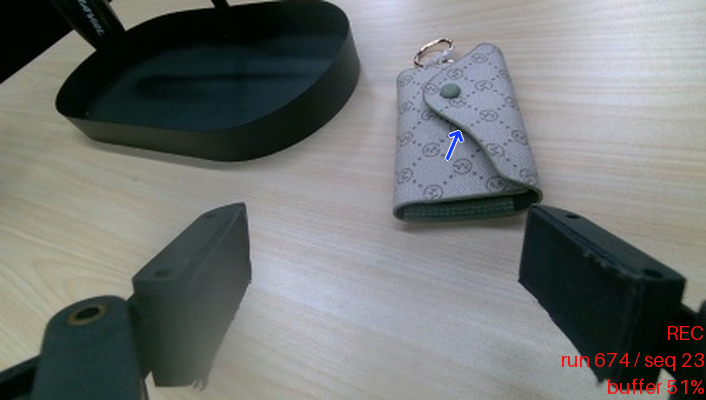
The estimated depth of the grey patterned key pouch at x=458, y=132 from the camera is 0.177 meters.
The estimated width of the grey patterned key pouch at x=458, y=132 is 0.062 meters.
